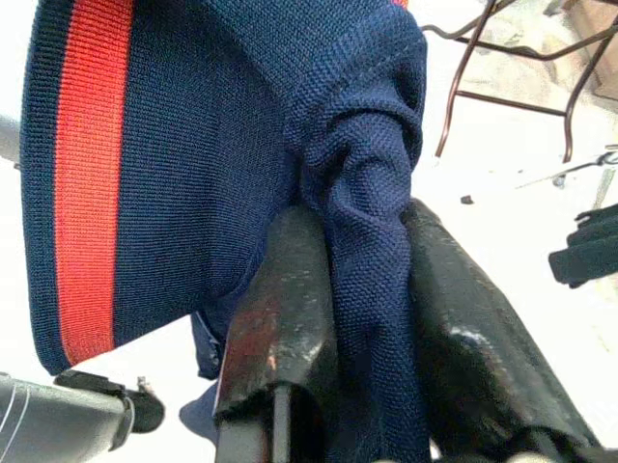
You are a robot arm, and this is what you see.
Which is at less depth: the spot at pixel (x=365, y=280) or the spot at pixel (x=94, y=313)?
the spot at pixel (x=365, y=280)
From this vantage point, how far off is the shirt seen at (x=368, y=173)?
about 67 millimetres
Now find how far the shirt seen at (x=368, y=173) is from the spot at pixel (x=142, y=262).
about 71 millimetres
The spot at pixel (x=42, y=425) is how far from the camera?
about 319 millimetres
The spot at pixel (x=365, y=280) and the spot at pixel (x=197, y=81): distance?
about 67 millimetres
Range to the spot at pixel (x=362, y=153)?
about 66 millimetres
